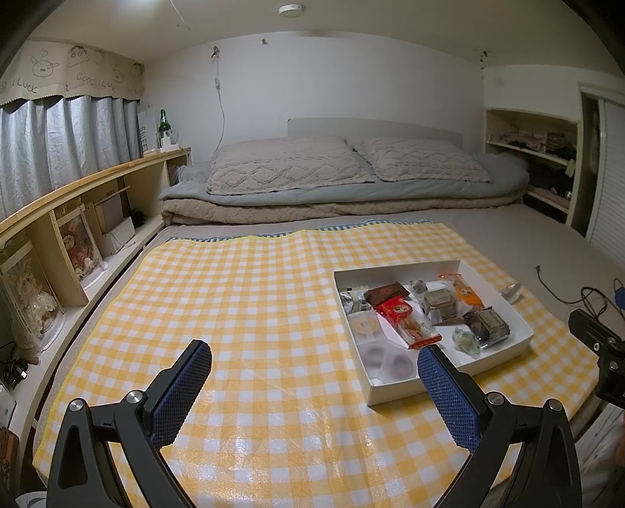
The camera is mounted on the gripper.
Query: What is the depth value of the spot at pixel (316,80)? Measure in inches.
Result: The spot at pixel (316,80) sits about 54.4 in away.
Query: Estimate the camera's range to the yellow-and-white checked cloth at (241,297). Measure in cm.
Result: Estimated at 45.5 cm.
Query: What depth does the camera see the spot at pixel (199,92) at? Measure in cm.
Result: Somewhere near 132.9 cm.
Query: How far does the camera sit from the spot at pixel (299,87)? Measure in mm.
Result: I'd say 1395 mm.
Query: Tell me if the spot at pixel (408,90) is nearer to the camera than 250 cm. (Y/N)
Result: Y.
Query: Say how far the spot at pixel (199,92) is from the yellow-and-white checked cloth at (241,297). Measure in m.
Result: They're about 1.566 m apart.
